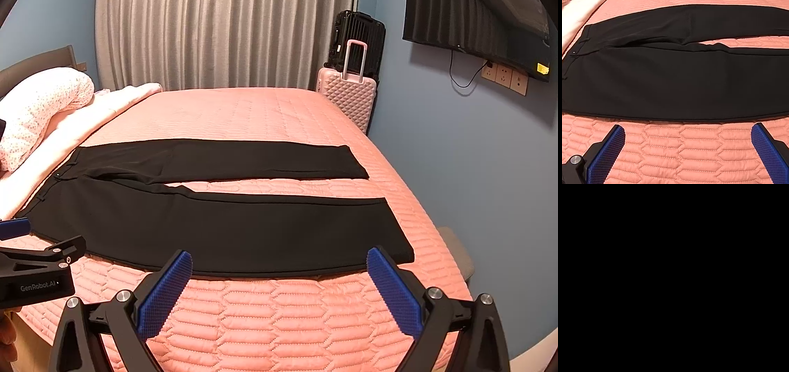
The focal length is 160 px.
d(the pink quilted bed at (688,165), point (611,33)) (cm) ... 42.6
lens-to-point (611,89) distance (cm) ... 30.6
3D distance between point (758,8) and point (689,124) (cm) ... 42.3
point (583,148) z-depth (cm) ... 25.2
